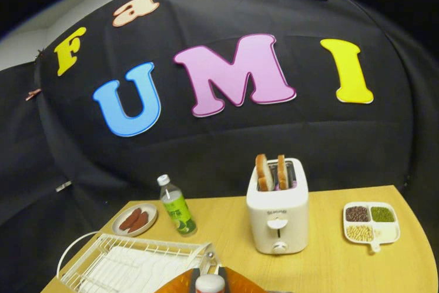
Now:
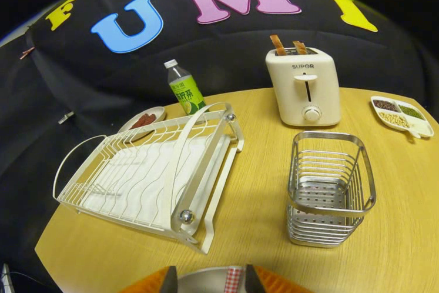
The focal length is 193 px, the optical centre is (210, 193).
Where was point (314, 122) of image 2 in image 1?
[281, 252]
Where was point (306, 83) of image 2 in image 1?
[277, 229]
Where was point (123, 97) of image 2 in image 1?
[118, 179]
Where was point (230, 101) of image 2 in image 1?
[215, 209]
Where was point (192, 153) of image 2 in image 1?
[179, 269]
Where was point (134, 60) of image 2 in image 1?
[131, 147]
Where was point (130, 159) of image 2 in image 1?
[124, 259]
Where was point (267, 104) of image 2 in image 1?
[247, 219]
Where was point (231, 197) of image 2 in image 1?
out of view
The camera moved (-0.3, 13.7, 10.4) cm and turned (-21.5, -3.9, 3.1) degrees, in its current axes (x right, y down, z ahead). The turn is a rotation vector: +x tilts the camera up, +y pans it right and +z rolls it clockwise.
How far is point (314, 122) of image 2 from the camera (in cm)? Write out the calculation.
In image 1: (281, 252)
Lens distortion: too large to triangulate
Depth ≈ 29.3 cm
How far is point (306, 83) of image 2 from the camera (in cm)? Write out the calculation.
In image 1: (277, 229)
Lens distortion: too large to triangulate
Depth ≈ 23.4 cm
